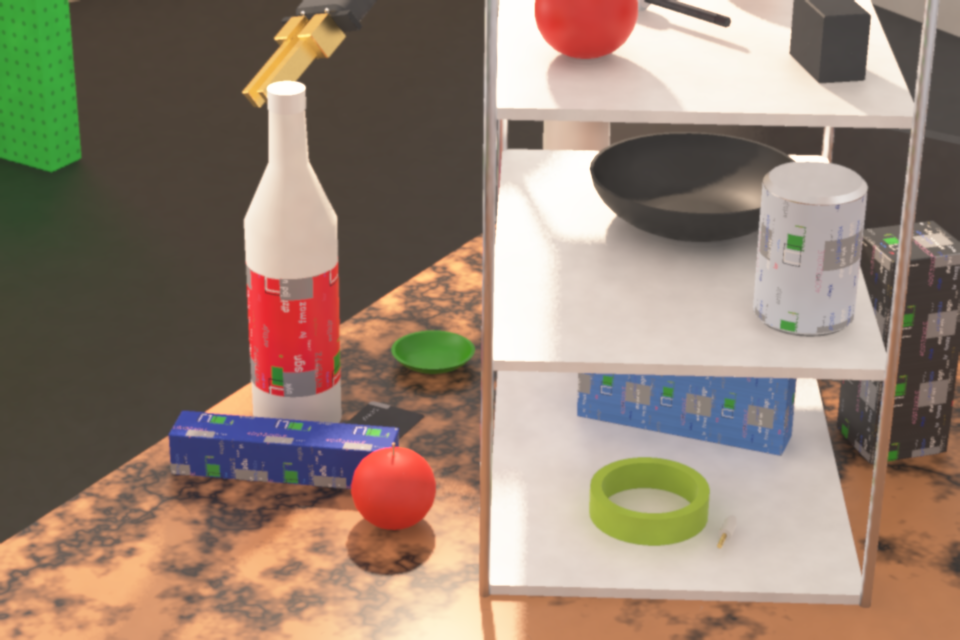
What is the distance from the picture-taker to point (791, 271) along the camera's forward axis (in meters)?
1.473

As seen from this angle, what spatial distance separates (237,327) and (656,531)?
197.9 centimetres

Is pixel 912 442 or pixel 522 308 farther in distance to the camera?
pixel 912 442

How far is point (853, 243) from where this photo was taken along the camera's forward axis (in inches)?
57.90

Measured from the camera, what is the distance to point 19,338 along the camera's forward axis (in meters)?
3.441

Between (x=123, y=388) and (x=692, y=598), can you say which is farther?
(x=123, y=388)

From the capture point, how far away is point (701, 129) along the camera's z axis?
87.51 inches

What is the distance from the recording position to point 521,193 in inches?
67.98

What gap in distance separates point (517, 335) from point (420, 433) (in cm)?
29.4

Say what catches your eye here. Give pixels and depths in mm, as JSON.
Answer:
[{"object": "box", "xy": [273, 448], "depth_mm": 1674}, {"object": "can", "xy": [809, 248], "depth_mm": 1461}]

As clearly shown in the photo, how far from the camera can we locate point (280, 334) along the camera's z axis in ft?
5.610

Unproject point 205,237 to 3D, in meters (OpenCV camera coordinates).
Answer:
(-0.506, -0.152, 3.811)

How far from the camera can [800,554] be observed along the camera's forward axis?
158.5cm

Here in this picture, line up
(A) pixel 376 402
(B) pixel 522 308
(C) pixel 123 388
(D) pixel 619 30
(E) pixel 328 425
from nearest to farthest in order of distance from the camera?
(D) pixel 619 30
(B) pixel 522 308
(E) pixel 328 425
(A) pixel 376 402
(C) pixel 123 388

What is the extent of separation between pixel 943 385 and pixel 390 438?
45.9 cm

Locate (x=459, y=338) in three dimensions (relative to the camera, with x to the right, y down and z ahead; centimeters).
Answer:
(-1.9, 1.7, 189.3)

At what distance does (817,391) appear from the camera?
1819mm

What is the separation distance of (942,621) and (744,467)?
0.785ft
